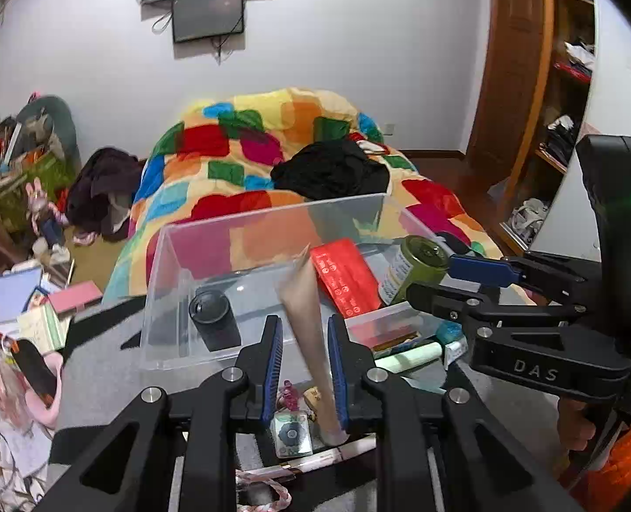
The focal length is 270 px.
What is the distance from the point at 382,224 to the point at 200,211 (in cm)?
33.9

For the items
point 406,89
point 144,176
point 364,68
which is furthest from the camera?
point 406,89

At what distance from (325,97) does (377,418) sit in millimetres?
957

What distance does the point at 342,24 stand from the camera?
1.19 metres

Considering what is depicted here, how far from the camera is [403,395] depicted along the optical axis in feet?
0.21

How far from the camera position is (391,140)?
1.94 meters

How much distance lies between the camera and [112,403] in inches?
6.19

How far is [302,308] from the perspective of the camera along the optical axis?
0.12m

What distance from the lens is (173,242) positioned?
0.819 ft

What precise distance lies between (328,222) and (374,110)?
178.8cm

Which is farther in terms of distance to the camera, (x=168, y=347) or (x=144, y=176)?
(x=144, y=176)

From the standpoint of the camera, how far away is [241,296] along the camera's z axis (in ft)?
0.89

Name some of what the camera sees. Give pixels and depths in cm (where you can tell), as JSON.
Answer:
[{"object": "black cylinder", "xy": [213, 319], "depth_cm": 14.1}, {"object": "beige tube", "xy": [310, 314]}, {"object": "keychain", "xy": [292, 433], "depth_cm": 15.9}, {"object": "braided ring", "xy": [265, 509]}, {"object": "clear plastic box", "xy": [263, 214]}, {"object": "red carton", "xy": [342, 279], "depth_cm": 27.0}]

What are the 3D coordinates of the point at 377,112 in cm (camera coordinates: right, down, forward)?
(45.5, -104.4, 173.1)

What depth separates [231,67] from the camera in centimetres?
122.5

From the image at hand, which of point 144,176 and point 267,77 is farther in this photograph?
point 267,77

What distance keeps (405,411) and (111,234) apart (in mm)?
953

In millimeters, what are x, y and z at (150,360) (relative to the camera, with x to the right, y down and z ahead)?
(-100, 64, 133)
